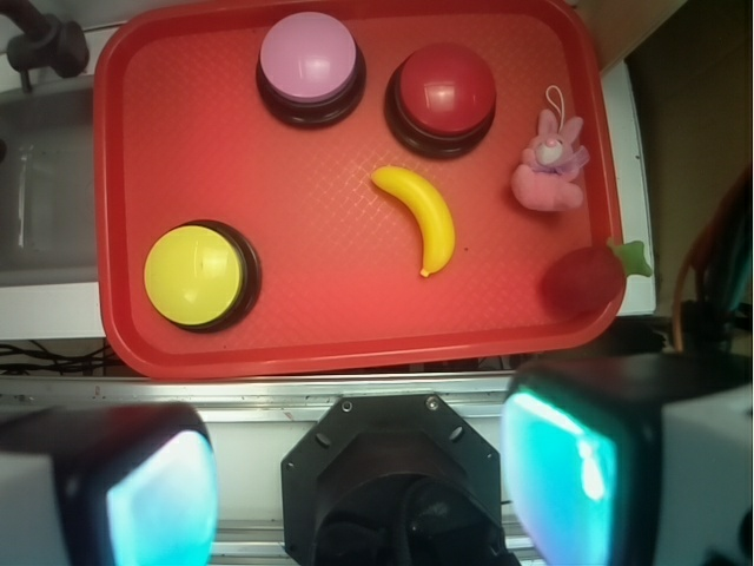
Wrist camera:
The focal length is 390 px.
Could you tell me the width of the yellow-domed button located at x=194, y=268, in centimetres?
7.0 centimetres
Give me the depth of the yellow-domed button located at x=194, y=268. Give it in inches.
10.5 inches
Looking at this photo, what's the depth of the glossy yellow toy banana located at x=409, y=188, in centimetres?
28.3 centimetres
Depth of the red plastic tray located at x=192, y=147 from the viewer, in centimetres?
30.3 centimetres
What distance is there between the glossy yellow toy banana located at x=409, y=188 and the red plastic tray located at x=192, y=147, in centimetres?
17.4 centimetres
